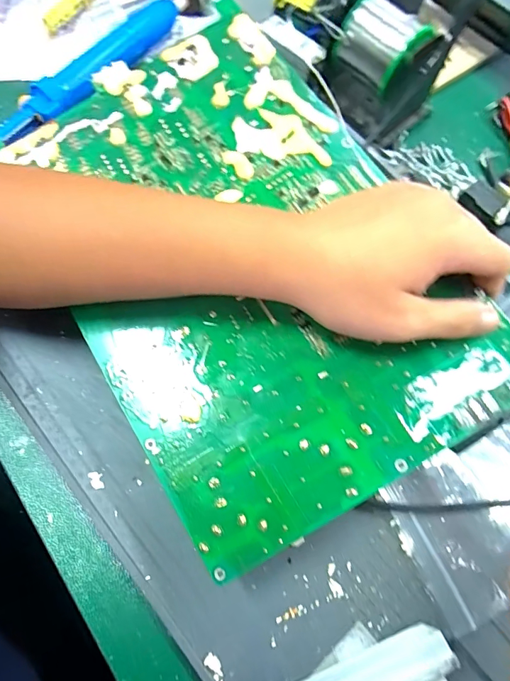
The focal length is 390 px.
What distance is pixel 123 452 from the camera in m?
0.254

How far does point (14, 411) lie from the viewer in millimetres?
260

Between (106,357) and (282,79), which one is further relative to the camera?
(282,79)

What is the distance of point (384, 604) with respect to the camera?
0.773 feet

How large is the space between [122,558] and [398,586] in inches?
6.89

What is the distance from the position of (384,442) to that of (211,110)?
0.253m

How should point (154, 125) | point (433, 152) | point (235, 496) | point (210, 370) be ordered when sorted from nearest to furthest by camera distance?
point (235, 496)
point (210, 370)
point (154, 125)
point (433, 152)

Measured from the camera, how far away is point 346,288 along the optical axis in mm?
201

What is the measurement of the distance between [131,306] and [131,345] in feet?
0.083

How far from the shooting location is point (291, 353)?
23.9 cm

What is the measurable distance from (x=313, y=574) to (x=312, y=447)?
88mm

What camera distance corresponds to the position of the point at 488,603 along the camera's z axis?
0.239 meters

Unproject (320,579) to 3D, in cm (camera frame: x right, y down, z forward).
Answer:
(4.1, 15.2, 23.7)

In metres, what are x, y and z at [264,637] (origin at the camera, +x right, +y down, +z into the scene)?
(0.005, 0.179, 0.220)

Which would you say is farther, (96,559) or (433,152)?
(433,152)

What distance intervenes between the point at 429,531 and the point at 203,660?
0.531 ft

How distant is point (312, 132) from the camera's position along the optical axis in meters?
0.286

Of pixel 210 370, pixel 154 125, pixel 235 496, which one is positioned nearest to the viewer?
pixel 235 496

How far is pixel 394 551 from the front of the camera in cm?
24.9

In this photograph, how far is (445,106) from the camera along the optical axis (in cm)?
41.6

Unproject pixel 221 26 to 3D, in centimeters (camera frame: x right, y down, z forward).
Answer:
(-2.7, -23.2, 32.0)

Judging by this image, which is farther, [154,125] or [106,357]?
[154,125]

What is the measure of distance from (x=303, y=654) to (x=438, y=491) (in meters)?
0.133
